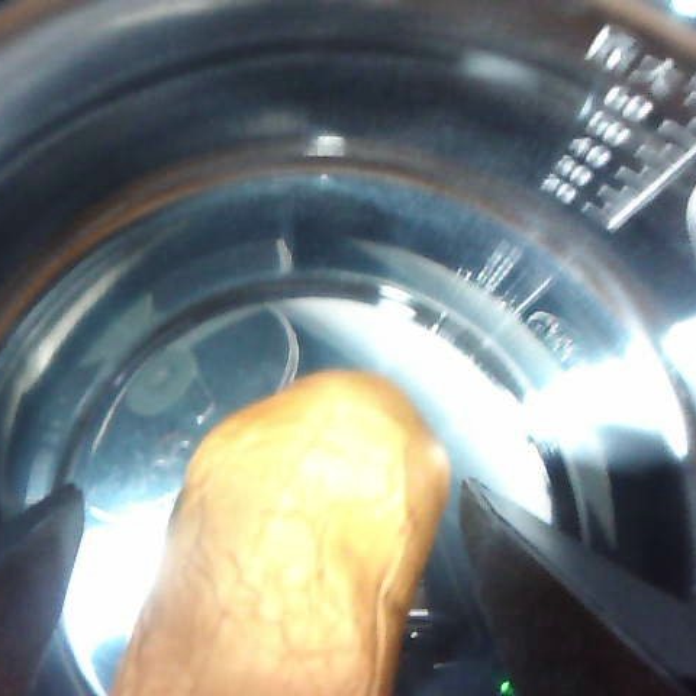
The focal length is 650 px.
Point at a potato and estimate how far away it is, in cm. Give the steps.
Location: (303, 528)
Opposite edges: (175, 514), (415, 584)
Apparent span = sqrt((415 - 175)^2 + (584 - 514)^2) = 250 px
Real span: about 4.1 cm
Distance from the camera = focal length * real span / apparent span = 650 * 4.1 / 250 = 10.7 cm
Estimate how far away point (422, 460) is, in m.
0.113
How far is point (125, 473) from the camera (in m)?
0.173
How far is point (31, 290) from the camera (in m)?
0.159
